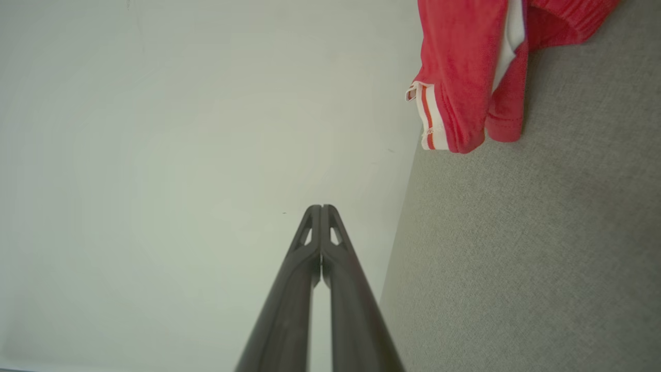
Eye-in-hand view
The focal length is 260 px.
The vector from the spot at (587, 199) to the pale wall at pixel (156, 154) has a length of 65.8 cm.
From the viewpoint of this photo, the garment at pixel (459, 66) is 14.9 cm away.
Ranking the spot at (587, 199) and the pale wall at pixel (156, 154) by depth, the farther comes out as the pale wall at pixel (156, 154).
Along the camera's viewing axis, the spot at (123, 325) is 78.9 cm out.
The camera sees the spot at (499, 170) at a depth of 19.2 cm.
The spot at (276, 77) sits 48.3 cm from the camera.
